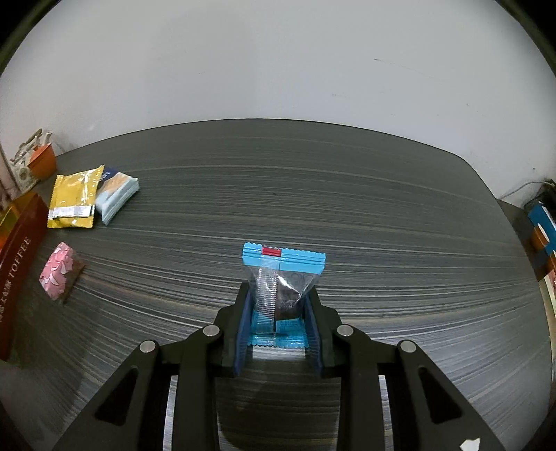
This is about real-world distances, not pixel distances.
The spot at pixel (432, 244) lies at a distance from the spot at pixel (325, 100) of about 26.3 cm.
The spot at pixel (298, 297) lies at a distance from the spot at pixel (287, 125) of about 27.6 cm.
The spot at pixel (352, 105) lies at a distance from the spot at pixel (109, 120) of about 48.2 cm.
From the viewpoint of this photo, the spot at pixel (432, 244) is 16.2 cm away.
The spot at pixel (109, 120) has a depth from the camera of 30.4 cm.
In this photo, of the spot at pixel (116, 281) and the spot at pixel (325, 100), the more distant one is the spot at pixel (325, 100).
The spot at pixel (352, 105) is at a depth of 28.5 cm.
